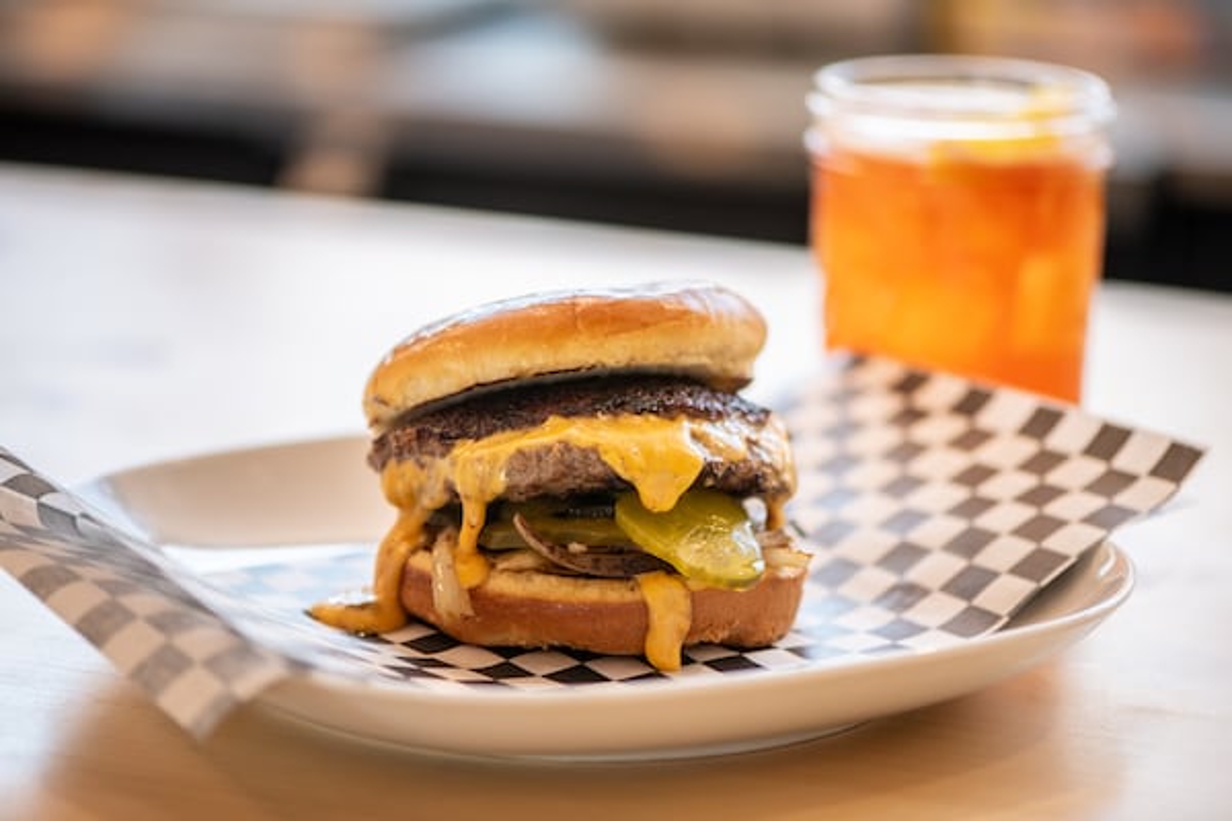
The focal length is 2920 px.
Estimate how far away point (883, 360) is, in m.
0.956
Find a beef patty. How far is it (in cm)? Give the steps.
Pixel: (582, 460)
Edge pixels: (380, 436), (775, 432)
Size in the image = sqrt((775 - 380)**2 + (436 - 432)**2) = 395 px
Actual size ~ 10.4 cm
Depth = focal length * actual size / size in the image = 2920 * 10.4 / 395 = 76.9 cm
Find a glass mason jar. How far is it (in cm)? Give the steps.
Pixel: (959, 212)
Edge pixels: (906, 56), (1029, 388)
Size in the image = sqrt((1029 - 906)**2 + (388 - 56)**2) = 354 px
Actual size ~ 11.7 cm
Depth = focal length * actual size / size in the image = 2920 * 11.7 / 354 = 96.5 cm
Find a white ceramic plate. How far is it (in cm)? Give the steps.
Pixel: (602, 709)
Edge pixels: (93, 495), (1070, 643)
Size in the image = sqrt((1070 - 93)**2 + (643 - 495)**2) = 988 px
Actual size ~ 23.2 cm
Depth = focal length * actual size / size in the image = 2920 * 23.2 / 988 = 68.6 cm
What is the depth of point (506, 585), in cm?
76.7
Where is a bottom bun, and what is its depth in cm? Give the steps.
Pixel: (600, 612)
Edge pixels: (403, 604), (793, 612)
Size in the image = sqrt((793 - 403)**2 + (612 - 604)**2) = 390 px
Actual size ~ 10.2 cm
Depth = focal length * actual size / size in the image = 2920 * 10.2 / 390 = 76.4 cm
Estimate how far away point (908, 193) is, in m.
0.963
